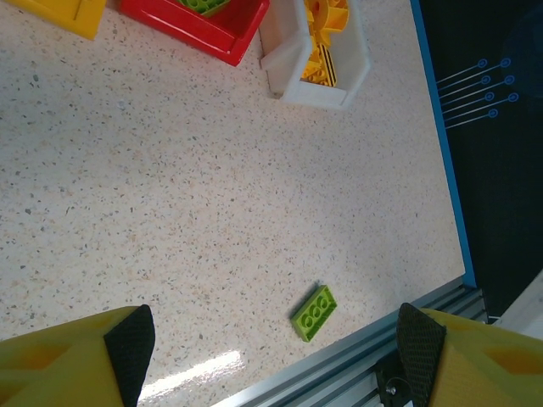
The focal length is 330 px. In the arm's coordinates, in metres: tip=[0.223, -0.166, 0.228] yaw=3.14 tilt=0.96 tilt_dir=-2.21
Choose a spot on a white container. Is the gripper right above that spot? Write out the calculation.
White container: at (287, 69)
Where the gripper would land: (96, 297)
Error right in the picture ≈ 0.157 m
Error up in the picture ≈ 0.248 m
Picture right, in the arm's axes = (cos(yaw), sin(yaw)) = (cos(3.14), sin(3.14)) = (-1.000, 0.002)
Picture up, in the arm's axes = (-sin(yaw), cos(yaw)) = (-0.002, -1.000)
Move = error right × picture right + error up × picture up = 0.157 × (-1.000, 0.002) + 0.248 × (-0.002, -1.000) = (-0.157, -0.248) m
Target = tip + move = (0.223, -0.166) + (-0.157, -0.248) = (0.066, -0.414) m
Distance to move = √((-0.157)² + (-0.248)²) = 0.294 m
Lined up (within 0.02 m)? 0.294 ≥ 0.02, so no
